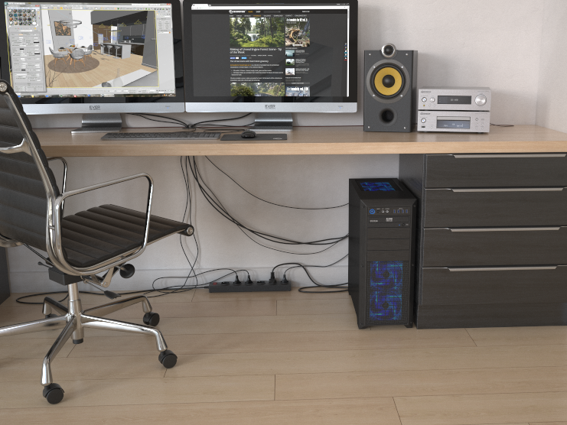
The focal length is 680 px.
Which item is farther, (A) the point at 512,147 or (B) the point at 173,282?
(B) the point at 173,282

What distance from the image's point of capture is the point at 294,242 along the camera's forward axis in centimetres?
315

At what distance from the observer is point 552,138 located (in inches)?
98.9

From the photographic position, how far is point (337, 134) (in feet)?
8.82

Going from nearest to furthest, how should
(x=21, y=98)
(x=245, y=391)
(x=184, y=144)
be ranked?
(x=245, y=391), (x=184, y=144), (x=21, y=98)

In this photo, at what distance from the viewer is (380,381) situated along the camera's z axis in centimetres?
224

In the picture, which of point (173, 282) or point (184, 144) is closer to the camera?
point (184, 144)

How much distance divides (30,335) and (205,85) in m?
1.21

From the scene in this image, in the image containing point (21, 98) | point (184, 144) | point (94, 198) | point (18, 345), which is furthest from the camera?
point (94, 198)

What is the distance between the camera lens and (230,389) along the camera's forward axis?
221 cm

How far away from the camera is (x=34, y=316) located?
9.46 ft

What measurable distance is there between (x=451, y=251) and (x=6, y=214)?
158cm

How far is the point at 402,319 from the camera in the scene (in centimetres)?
264

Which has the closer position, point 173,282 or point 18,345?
point 18,345

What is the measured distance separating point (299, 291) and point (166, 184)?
0.77m

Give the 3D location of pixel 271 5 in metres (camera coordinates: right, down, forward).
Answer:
(-0.05, -0.84, 2.79)

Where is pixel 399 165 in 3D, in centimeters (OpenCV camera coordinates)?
(52, -21, 299)

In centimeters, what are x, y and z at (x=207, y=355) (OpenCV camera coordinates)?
(-27, 52, 247)

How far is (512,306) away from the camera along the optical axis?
2.64 meters

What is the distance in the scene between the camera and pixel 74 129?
9.70ft

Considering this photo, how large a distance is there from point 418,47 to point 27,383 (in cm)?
204

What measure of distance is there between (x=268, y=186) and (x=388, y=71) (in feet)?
2.49

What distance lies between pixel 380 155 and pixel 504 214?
2.38ft
